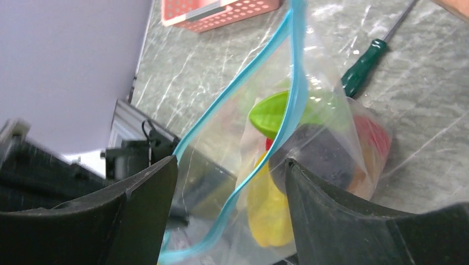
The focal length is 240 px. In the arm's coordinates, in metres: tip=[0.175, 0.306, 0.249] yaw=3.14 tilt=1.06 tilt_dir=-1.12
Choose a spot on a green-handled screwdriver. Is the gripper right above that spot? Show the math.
Green-handled screwdriver: at (354, 78)
Spot straight below the gripper: (341, 149)
Offset right in the image: about 0.023 m
Offset up in the image: about 0.091 m
Image right, in the arm's axes = (cos(yaw), sin(yaw)) = (cos(3.14), sin(3.14)) = (-1.000, 0.002)
Image up, in the arm's axes = (-sin(yaw), cos(yaw)) = (-0.002, -1.000)
Move = offset right * image right + offset up * image up = 0.023 * (-1.000, 0.002) + 0.091 * (-0.002, -1.000) = (-0.023, -0.091) m
Target = tip + move = (0.175, 0.306) + (-0.023, -0.091) = (0.152, 0.215) m
Length of the move = sqrt((-0.023)^2 + (-0.091)^2) = 0.094 m
Lined up (within 0.02 m)? 0.094 >= 0.02, so no
